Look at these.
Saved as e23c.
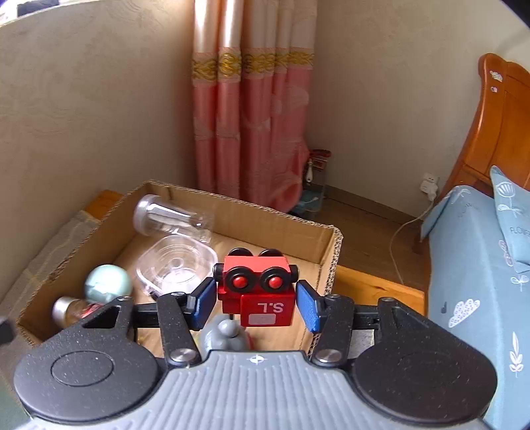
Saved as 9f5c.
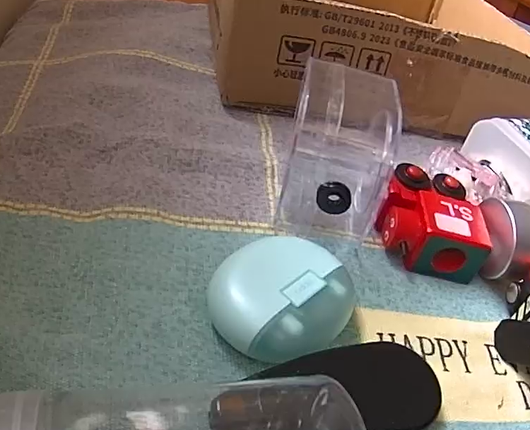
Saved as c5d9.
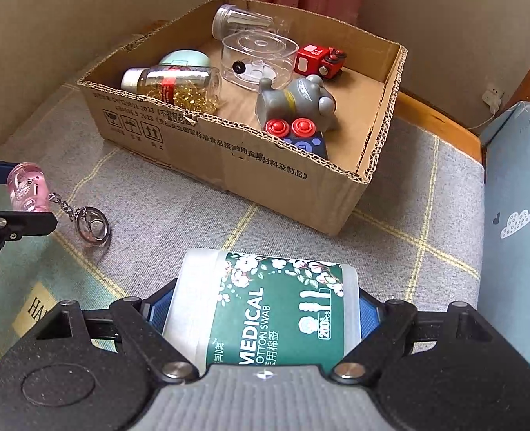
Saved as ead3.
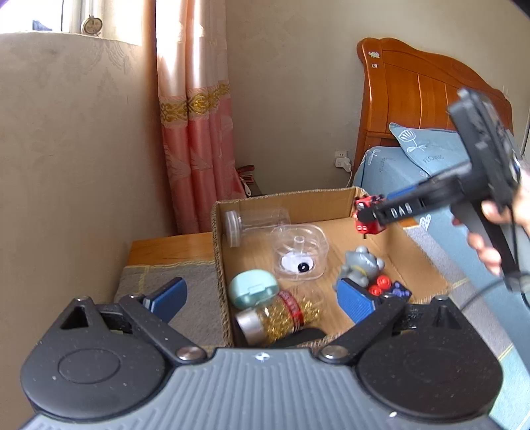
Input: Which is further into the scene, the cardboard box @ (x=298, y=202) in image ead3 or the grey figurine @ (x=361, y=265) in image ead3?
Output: The cardboard box.
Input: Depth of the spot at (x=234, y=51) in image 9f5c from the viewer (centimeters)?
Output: 29.0 centimetres.
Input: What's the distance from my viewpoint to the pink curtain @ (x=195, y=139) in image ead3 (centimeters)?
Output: 56.4 centimetres.
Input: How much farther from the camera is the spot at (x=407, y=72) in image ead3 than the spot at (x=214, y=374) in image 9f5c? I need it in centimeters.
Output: 81.8 centimetres.
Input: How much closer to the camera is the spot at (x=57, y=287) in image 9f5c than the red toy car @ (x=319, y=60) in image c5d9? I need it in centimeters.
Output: 9.6 centimetres.
